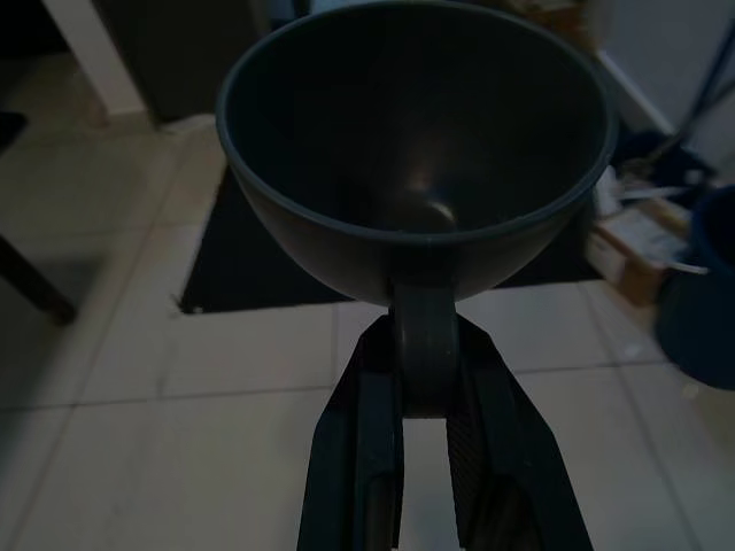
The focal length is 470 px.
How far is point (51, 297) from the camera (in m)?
1.004
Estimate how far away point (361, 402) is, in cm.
7.2
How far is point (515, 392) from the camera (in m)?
0.079
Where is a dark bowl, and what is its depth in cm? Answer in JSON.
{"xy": [409, 142], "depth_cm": 16.0}
